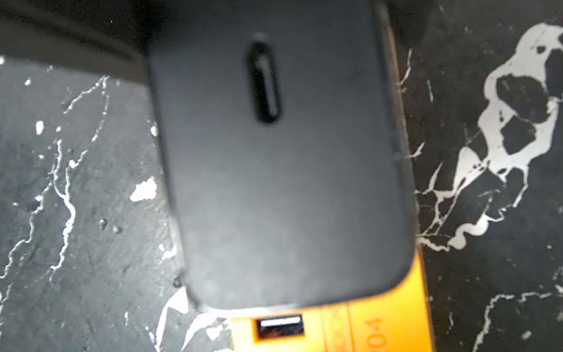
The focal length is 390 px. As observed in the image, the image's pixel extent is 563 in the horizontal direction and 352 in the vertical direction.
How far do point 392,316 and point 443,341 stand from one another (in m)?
0.041

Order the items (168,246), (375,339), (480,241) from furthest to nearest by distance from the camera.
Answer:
(168,246) → (480,241) → (375,339)

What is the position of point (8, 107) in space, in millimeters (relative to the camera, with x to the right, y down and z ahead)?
(-90, -22, 162)

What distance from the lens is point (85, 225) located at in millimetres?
152

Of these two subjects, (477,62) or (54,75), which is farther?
(54,75)

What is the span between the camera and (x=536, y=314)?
0.335ft

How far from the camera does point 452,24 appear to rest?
111 millimetres

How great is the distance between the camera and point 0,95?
16.4 cm

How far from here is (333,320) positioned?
0.088m

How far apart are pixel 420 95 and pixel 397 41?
17 mm

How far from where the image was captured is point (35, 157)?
15.9 cm

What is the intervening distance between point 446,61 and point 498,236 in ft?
0.171

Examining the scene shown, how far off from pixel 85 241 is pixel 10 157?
0.038 meters

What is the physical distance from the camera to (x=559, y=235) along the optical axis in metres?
0.100

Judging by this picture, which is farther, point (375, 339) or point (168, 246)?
point (168, 246)

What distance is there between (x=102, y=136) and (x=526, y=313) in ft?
0.483

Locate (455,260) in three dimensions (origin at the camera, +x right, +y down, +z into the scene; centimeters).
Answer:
(5.3, 2.4, 11.1)

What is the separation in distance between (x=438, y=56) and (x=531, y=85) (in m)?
0.029

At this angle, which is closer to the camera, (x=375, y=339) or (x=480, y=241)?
(x=375, y=339)

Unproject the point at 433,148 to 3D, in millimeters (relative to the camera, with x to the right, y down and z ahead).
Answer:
(47, -8, 113)

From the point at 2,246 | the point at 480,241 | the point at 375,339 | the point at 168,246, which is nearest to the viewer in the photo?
the point at 375,339

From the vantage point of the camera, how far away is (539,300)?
102 millimetres

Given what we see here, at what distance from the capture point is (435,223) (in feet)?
0.370
